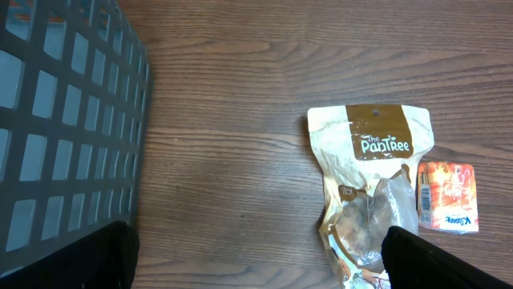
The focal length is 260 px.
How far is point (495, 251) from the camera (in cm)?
30.8
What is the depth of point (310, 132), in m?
0.30
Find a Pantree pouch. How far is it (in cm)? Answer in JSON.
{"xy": [371, 140], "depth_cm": 28.1}
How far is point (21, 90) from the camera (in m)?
0.13
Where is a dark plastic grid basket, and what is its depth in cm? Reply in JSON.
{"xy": [77, 79], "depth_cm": 17.6}
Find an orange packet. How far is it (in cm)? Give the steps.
Location: (446, 189)
Edge pixels: (448, 163), (448, 230)
Span in pixels = 230 - 163 = 67 px
Actual span ~ 7.5 cm
Depth = focal length * actual span / span in pixels = 260 * 7.5 / 67 = 29.1 cm
